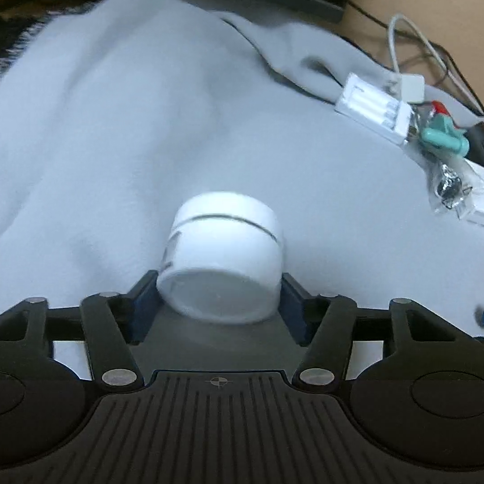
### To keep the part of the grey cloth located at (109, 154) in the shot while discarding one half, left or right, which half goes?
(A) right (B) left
A

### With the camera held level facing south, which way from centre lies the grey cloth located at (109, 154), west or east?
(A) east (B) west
A

